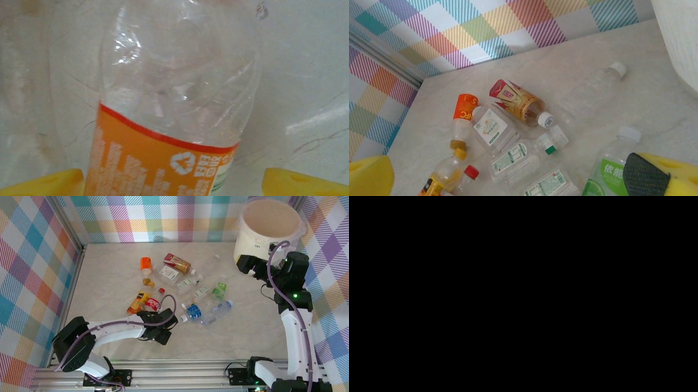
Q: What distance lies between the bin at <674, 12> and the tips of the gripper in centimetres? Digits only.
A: 26.3
